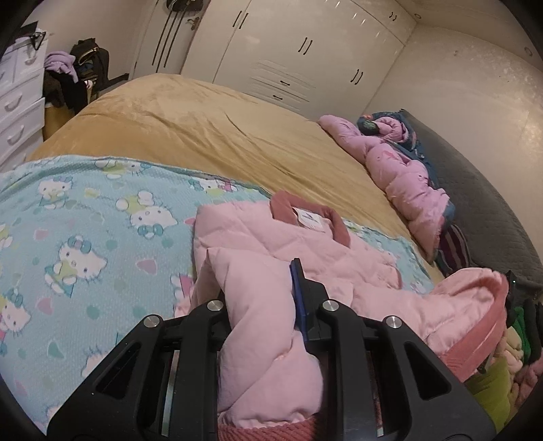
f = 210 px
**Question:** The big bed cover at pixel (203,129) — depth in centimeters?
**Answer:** 67.4 centimeters

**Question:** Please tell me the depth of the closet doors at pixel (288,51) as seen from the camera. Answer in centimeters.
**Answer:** 180.4 centimeters

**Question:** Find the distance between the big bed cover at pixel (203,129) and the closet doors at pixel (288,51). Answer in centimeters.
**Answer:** 196.0 centimeters

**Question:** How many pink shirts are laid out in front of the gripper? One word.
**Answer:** One

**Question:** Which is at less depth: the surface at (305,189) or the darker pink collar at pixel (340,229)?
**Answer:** The darker pink collar at pixel (340,229)

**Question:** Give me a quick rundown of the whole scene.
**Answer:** A black gripper is over a bed, with a light pink garment with a darker collar bunched up around it. The bed has a blue patterned cover and a plain tan one, with more clothes piled on the right. White wardrobes stand along the far wall, with a white drawer unit and a dark bag on the left.

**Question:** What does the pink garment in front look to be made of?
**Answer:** Soft knit fabric

